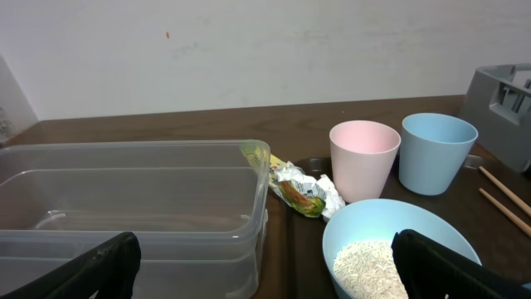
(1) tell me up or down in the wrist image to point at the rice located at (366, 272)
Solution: down
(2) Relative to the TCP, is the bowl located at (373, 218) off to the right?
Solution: yep
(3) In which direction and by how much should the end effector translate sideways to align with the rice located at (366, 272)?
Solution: right: 3.5 in
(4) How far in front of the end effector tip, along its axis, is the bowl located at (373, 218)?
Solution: approximately 5.4 in
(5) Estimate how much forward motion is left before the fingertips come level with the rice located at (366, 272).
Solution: approximately 3.8 in
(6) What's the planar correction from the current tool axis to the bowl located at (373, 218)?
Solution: right: 4.2 in; down: 4.1 in
